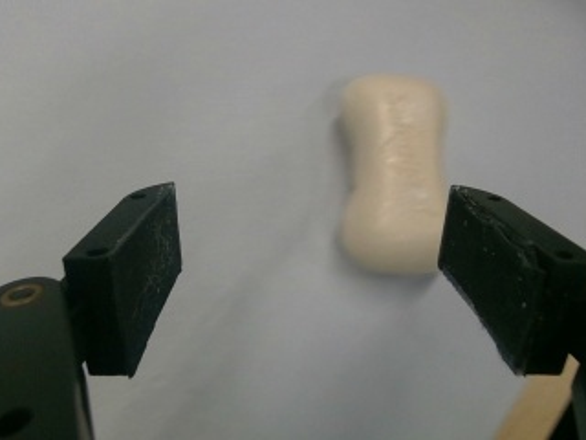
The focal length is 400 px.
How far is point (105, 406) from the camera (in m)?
0.154
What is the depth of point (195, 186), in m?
0.185
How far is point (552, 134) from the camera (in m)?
0.219
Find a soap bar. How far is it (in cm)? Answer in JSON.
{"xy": [392, 116], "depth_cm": 17.3}
